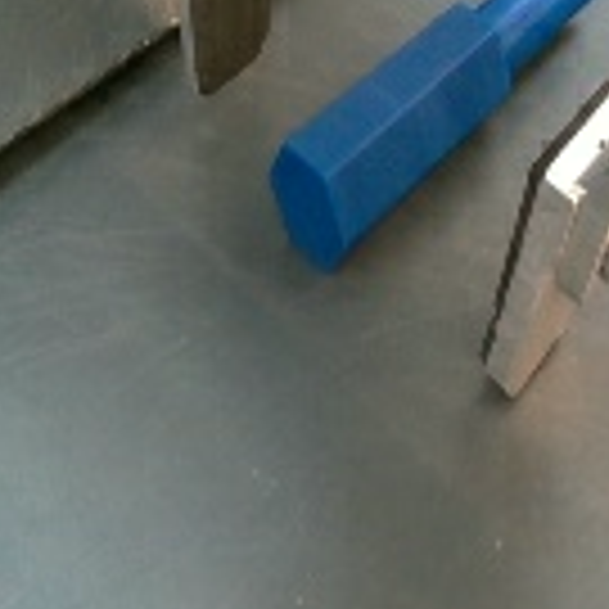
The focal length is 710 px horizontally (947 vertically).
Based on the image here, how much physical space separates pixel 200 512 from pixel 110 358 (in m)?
0.033

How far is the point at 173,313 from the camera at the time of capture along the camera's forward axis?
14.4 centimetres

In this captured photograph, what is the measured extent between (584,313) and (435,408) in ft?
0.118

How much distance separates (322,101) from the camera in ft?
0.585

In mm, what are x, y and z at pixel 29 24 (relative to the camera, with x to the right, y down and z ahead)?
(-63, -48, 164)

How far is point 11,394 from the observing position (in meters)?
0.135

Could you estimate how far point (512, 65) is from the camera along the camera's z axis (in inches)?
6.59

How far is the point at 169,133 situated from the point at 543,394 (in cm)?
9.9

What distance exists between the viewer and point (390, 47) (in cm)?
18.9

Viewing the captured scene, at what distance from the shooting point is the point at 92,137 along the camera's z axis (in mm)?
174

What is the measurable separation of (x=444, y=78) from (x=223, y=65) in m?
0.055

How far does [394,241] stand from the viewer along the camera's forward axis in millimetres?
153

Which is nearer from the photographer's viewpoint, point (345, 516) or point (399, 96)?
point (345, 516)

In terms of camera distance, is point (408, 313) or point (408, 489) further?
point (408, 313)

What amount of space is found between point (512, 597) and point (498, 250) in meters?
0.059

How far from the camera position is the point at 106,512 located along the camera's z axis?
0.122 metres

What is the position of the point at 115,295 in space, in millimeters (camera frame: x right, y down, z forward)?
(-39, -1, 147)

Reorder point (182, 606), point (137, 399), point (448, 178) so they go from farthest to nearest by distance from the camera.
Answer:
point (448, 178) > point (137, 399) > point (182, 606)

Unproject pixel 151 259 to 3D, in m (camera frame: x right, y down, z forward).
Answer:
(-0.033, -0.007, 0.152)

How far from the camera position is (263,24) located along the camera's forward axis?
175mm

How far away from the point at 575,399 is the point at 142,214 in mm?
96

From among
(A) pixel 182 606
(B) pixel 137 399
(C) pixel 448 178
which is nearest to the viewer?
(A) pixel 182 606

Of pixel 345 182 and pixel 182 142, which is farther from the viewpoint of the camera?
pixel 182 142
